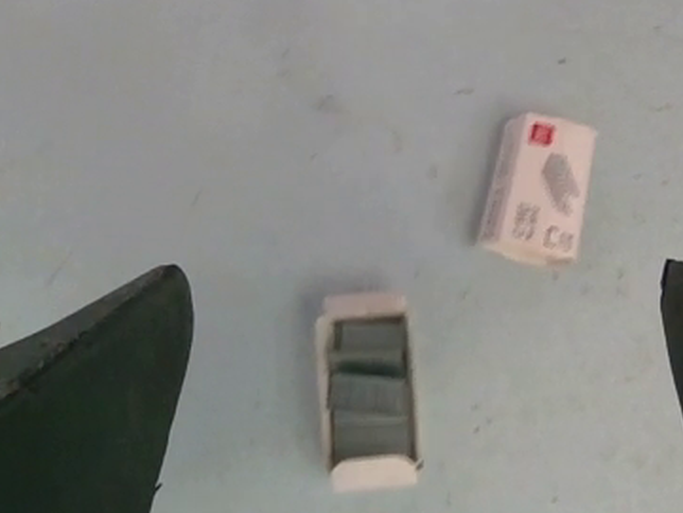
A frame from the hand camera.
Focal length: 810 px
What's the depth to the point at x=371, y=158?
Approximately 12.8 inches.
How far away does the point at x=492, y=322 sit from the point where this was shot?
Approximately 12.0 inches.
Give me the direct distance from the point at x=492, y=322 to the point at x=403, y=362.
Approximately 1.4 inches.
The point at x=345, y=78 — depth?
Approximately 13.2 inches.
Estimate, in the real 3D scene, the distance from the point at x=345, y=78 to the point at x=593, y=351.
Approximately 5.8 inches.
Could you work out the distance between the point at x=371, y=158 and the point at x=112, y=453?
Approximately 8.7 inches.
